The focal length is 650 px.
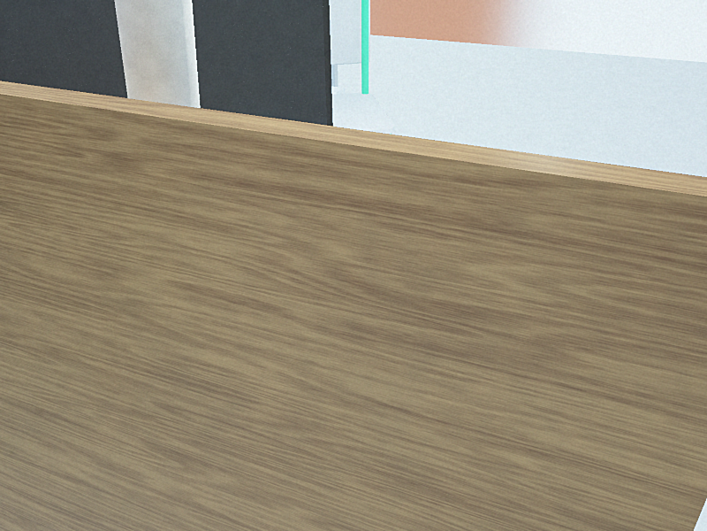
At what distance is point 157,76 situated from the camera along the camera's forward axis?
24.19 inches

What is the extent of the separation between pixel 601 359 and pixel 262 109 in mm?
743

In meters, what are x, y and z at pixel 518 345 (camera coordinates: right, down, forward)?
(0.081, 0.039, 0.318)

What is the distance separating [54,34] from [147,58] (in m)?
0.37

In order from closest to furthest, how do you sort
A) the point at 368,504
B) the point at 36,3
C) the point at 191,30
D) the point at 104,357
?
the point at 368,504 < the point at 104,357 < the point at 191,30 < the point at 36,3

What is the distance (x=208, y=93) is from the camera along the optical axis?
932 mm

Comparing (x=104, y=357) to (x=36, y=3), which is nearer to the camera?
(x=104, y=357)

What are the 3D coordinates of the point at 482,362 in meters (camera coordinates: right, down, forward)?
(0.066, 0.050, 0.332)

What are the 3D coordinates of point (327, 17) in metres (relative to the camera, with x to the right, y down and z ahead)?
(-0.036, -0.339, 0.886)

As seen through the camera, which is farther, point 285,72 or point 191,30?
point 285,72

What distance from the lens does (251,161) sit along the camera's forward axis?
0.33m

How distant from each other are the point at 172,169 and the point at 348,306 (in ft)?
0.40

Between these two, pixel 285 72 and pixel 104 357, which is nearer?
pixel 104 357

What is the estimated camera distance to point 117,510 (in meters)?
0.57

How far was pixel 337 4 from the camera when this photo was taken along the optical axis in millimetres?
2355

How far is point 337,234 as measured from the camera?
0.33 m

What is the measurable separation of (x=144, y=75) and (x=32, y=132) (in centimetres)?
25.5

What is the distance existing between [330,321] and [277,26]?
0.65 meters

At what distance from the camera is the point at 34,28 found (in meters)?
0.88

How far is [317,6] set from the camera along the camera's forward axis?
87.8cm

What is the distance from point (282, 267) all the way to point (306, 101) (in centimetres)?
63.8

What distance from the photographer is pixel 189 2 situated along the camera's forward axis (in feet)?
1.99

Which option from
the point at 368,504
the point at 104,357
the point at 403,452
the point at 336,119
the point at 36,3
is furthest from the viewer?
the point at 336,119
